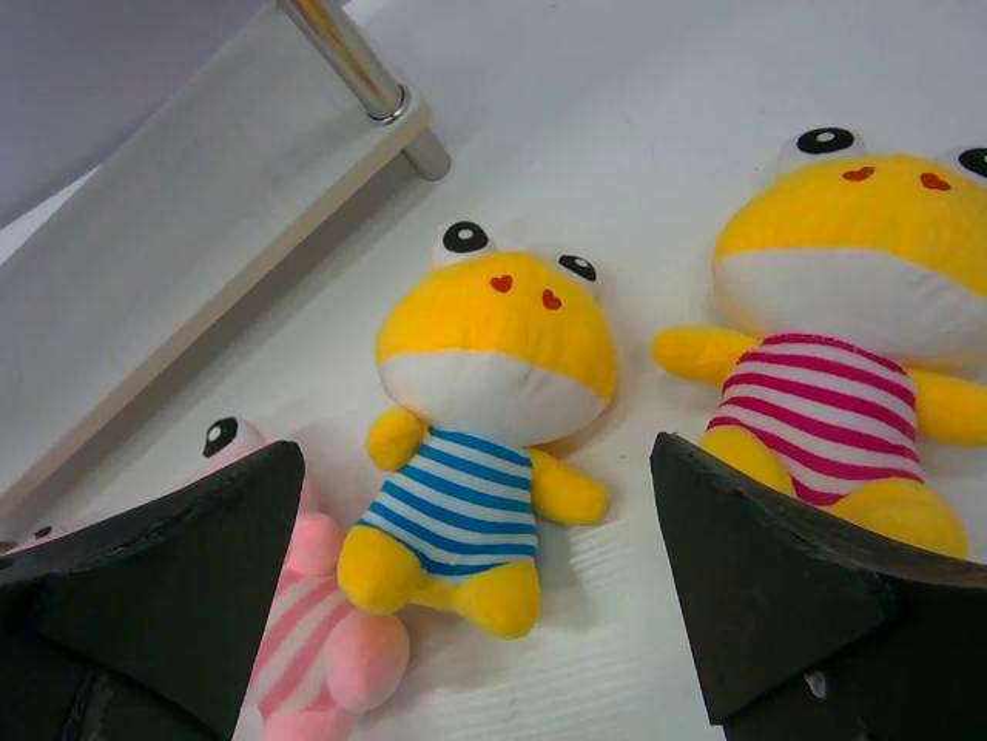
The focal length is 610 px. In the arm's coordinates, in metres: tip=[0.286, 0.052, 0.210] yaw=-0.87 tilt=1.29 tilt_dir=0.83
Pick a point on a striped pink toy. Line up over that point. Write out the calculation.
Striped pink toy: at (330, 659)
Going straight down, the gripper lands at: (634, 540)
Error right in the image ≈ -0.131 m
Error up in the image ≈ -0.054 m
Image right, in the arm's axes = (cos(yaw), sin(yaw)) = (cos(-0.87), sin(-0.87)) = (0.645, -0.764)
Image up, in the arm's axes = (-sin(yaw), cos(yaw)) = (0.764, 0.645)
Move = error right × image right + error up × image up = -0.131 × (0.645, -0.764) + (-0.054) × (0.764, 0.645) = (-0.126, 0.065) m
Target = tip + move = (0.286, 0.052) + (-0.126, 0.065) = (0.160, 0.117) m
Length of the move = √((-0.126)² + 0.065²) = 0.142 m
Lined up already (within 0.02 m)? 0.142 ≥ 0.02, so no
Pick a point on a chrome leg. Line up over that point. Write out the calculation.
Chrome leg: at (324, 22)
Going straight down, the gripper lands at: (634, 540)
Error right in the image ≈ -0.107 m
Error up in the image ≈ 0.252 m
Image right, in the arm's axes = (cos(yaw), sin(yaw)) = (cos(-0.87), sin(-0.87)) = (0.645, -0.764)
Image up, in the arm's axes = (-sin(yaw), cos(yaw)) = (0.764, 0.645)
Move = error right × image right + error up × image up = -0.107 × (0.645, -0.764) + 0.252 × (0.764, 0.645) = (0.124, 0.244) m
Target = tip + move = (0.286, 0.052) + (0.124, 0.244) = (0.410, 0.296) m
Length of the move = √(0.124² + 0.244²) = 0.274 m
Lined up already (within 0.02 m)? 0.274 ≥ 0.02, so no
